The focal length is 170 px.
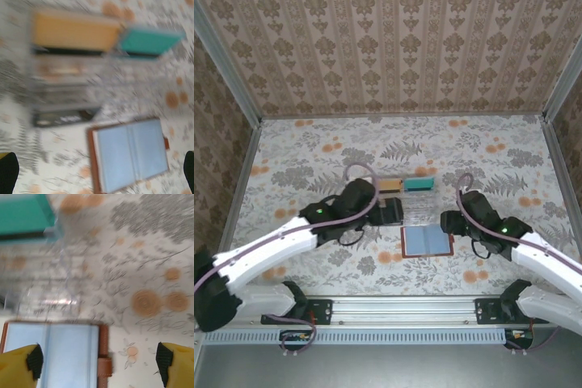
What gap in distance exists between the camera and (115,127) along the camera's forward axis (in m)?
0.284

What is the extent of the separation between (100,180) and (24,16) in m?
0.270

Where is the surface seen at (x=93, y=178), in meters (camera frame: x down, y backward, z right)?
(0.123, -0.257, -0.005)

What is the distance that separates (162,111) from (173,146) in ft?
0.250

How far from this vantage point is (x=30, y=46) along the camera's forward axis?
164 mm

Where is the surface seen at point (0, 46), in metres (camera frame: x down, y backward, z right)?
(-0.070, -0.232, -0.131)

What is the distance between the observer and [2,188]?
0.267 feet

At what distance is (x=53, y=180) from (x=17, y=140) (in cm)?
7.3

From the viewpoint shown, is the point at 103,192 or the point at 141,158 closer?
the point at 103,192

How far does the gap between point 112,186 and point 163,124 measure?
16.2cm

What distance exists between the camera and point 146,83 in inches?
13.46

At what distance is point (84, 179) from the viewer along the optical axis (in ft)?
0.829

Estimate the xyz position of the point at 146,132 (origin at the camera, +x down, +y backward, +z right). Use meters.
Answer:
(0.065, -0.308, 0.089)

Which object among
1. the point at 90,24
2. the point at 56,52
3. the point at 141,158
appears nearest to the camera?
the point at 90,24

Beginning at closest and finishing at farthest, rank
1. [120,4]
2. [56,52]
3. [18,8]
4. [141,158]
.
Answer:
1. [56,52]
2. [18,8]
3. [141,158]
4. [120,4]

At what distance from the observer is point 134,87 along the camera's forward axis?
1.071 ft

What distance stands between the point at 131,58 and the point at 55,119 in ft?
0.411

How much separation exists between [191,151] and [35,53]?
156 mm

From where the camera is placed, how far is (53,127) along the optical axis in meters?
0.245

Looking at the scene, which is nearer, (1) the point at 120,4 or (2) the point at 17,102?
(2) the point at 17,102

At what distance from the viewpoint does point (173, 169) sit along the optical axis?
13.23 inches

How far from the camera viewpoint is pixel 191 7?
467mm

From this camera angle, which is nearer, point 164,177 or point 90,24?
point 90,24
